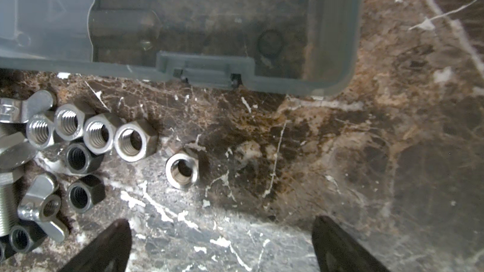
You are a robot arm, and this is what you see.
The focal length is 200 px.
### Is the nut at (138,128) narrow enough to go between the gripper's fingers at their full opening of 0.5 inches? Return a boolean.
false

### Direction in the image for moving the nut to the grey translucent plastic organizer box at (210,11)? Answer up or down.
up

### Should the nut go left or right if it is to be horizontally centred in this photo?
right

